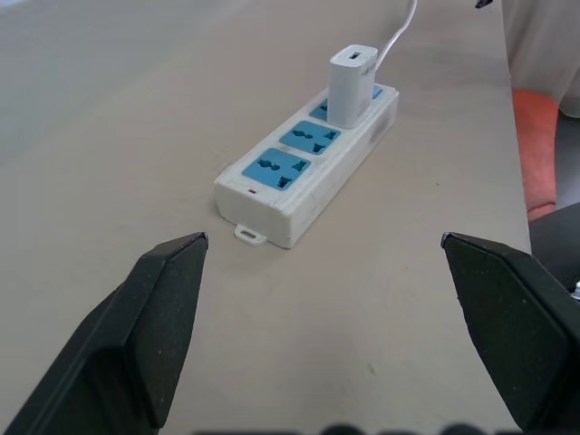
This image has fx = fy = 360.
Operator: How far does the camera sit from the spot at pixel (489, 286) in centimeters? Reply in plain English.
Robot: 7.9 cm, roughly.
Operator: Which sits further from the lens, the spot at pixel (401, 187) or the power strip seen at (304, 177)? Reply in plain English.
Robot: The more distant is the spot at pixel (401, 187).
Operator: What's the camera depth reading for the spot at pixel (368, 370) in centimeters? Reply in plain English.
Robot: Close to 17.4 cm.
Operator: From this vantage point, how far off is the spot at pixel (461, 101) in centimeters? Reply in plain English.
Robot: About 34.7 cm.
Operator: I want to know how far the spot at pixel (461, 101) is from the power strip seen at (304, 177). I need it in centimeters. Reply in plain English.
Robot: Best guess: 22.5 cm.
